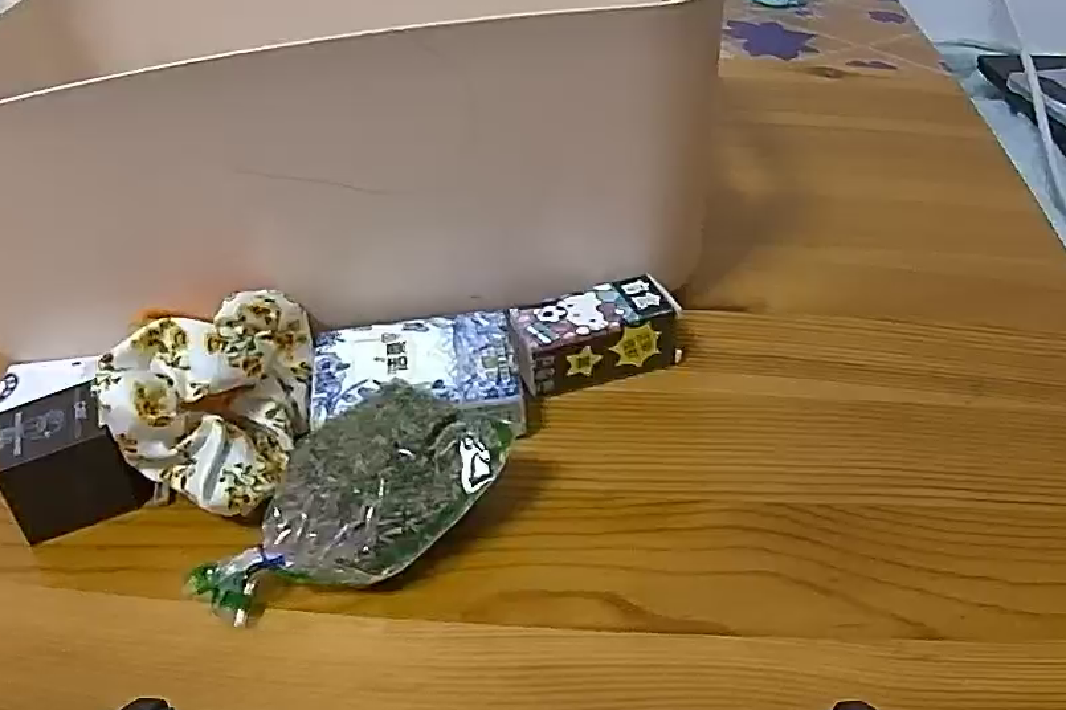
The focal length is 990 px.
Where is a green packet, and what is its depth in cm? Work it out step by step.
Location: (376, 486)
Edge pixels: (236, 624), (454, 406)
Span in the image = sqrt((454 - 236)^2 + (624 - 406)^2) = 308 px
Physical span: about 8.3 cm
Depth = focal length * physical span / span in the image = 990 * 8.3 / 308 = 26.7 cm
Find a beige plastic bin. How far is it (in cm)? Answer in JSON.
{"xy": [457, 103], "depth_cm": 27.1}
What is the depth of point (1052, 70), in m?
0.595
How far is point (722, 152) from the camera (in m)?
0.438
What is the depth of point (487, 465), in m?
0.259
